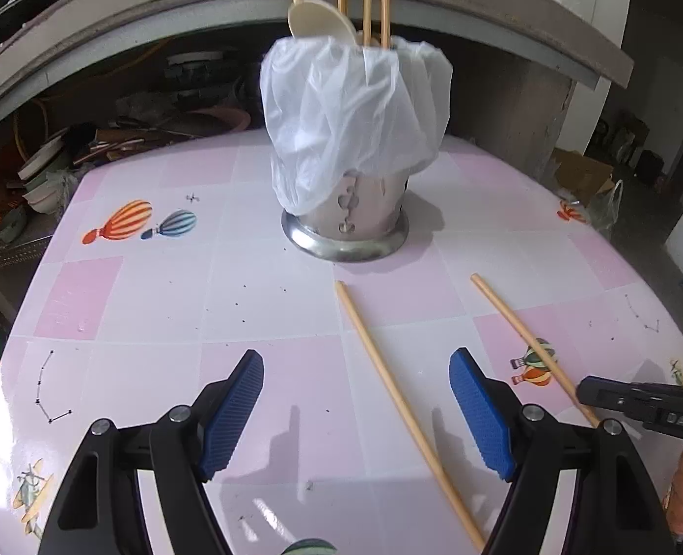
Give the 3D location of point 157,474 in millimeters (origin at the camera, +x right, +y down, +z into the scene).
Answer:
(-44, 45, 49)

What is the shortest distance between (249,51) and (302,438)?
2.698 feet

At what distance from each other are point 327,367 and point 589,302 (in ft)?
0.887

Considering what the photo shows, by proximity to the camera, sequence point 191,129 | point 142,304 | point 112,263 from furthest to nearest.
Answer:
1. point 191,129
2. point 112,263
3. point 142,304

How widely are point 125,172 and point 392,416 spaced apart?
0.427 m

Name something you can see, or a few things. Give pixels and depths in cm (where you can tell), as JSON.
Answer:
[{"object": "steel utensil holder", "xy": [351, 210], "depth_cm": 22.2}, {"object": "pale spoon", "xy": [319, 16]}, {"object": "cardboard box", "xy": [582, 171], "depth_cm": 71.3}]

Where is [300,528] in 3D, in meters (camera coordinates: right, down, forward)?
(-0.024, 0.131, 0.117)

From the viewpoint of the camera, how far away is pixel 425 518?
122 millimetres

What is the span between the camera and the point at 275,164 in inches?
9.13

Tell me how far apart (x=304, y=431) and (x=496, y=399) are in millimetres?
117

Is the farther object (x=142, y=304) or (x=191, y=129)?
(x=191, y=129)

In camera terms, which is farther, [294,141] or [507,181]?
[507,181]

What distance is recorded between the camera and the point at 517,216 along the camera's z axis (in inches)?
12.44

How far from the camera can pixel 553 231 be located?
1.005 ft

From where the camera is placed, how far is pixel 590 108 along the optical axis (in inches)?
33.76

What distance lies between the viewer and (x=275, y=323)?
0.206 metres

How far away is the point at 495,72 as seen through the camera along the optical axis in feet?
1.338

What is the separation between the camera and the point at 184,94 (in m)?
0.564
